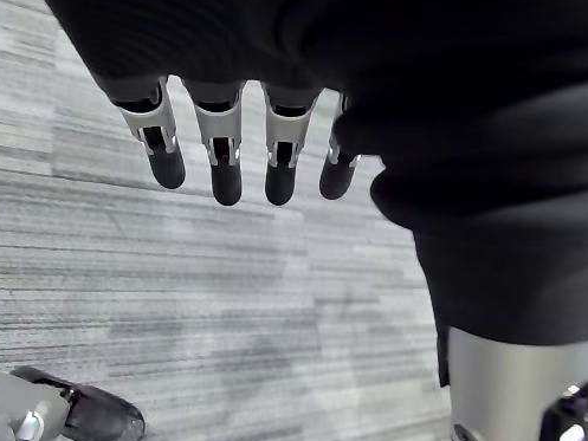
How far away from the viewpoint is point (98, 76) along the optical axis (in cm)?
8.5

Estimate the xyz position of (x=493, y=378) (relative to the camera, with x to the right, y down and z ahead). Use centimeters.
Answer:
(5.0, 4.0, 8.6)

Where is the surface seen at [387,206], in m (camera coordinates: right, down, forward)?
(0.020, -0.003, 0.076)

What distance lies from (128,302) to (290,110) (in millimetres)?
541

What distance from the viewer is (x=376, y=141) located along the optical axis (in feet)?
0.21

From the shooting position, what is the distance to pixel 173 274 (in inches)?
24.03

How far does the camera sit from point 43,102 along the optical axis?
24.74 inches

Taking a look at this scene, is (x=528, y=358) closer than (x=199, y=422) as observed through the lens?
Yes

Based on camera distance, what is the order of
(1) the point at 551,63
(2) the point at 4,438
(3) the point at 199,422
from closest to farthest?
(1) the point at 551,63
(2) the point at 4,438
(3) the point at 199,422

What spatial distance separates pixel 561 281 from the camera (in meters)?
0.07

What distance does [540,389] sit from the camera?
84 mm

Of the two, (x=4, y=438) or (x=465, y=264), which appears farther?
(x=4, y=438)

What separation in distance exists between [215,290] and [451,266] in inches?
23.64

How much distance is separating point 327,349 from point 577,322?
67.0cm

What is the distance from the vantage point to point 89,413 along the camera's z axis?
0.45 meters

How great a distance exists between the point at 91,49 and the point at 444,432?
3.045ft

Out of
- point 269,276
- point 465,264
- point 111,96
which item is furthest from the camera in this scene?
point 269,276

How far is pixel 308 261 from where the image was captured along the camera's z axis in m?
0.76

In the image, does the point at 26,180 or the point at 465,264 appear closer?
the point at 465,264

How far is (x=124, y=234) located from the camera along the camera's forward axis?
0.60 meters

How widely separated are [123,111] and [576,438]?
0.605ft

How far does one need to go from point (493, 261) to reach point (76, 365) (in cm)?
58.9

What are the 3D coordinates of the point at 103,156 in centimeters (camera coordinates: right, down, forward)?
(-33.0, -10.9, 63.7)
